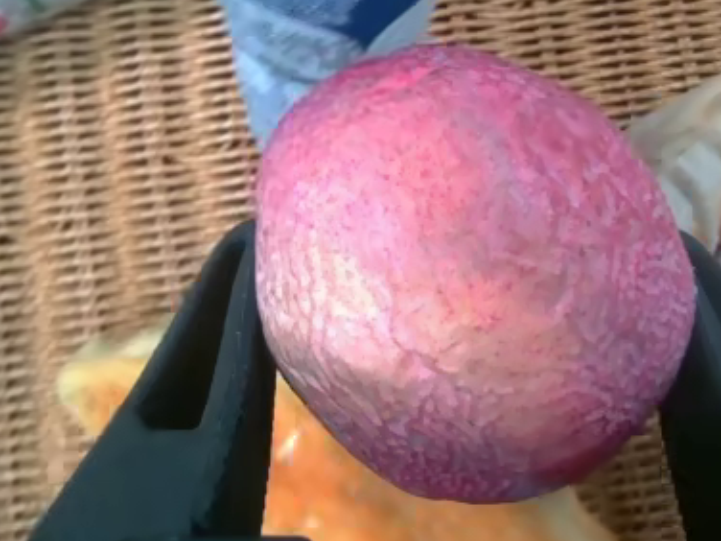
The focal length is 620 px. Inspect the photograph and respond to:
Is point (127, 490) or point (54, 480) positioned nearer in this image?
point (127, 490)

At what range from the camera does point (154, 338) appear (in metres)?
0.177

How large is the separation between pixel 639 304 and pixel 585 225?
1.4 centimetres

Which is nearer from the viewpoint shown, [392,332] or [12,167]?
[392,332]

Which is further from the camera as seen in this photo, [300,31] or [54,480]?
[54,480]

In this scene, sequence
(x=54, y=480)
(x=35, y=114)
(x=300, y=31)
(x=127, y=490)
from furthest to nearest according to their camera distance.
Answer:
(x=35, y=114) → (x=54, y=480) → (x=300, y=31) → (x=127, y=490)

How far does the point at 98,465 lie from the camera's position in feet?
0.269

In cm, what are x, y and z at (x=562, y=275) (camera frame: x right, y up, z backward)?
(2.7, -0.1, -8.1)

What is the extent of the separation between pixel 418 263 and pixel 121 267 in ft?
0.538

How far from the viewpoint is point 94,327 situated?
21.5cm

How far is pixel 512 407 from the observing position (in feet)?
0.265

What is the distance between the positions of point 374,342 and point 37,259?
177 mm

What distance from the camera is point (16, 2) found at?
0.207 metres

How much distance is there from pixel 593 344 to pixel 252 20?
92 mm

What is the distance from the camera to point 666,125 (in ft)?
0.602

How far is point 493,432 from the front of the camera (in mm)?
82

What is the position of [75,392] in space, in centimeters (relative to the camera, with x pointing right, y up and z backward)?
(-8.0, -3.4, -18.3)

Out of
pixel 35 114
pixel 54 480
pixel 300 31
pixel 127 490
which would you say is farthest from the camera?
pixel 35 114

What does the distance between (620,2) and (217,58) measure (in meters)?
0.159

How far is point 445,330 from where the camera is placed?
80mm

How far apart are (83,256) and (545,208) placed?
0.596 feet

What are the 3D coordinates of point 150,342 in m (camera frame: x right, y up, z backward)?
(-0.057, -0.020, -0.177)

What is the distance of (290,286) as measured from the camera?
0.291ft
